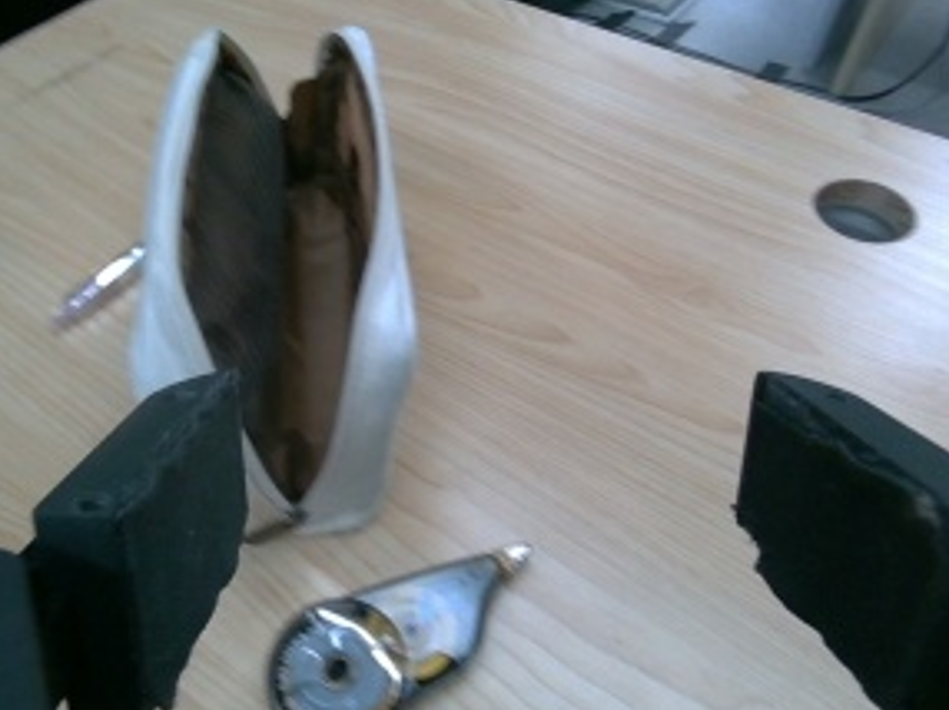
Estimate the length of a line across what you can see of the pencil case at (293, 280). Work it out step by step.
Physical span ≈ 7.8 cm
Edges: (144, 280), (409, 280)
Span in the image = 409 - 144 = 265 px
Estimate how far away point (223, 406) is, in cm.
8.7
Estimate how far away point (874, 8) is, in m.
1.411
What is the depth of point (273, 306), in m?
0.277
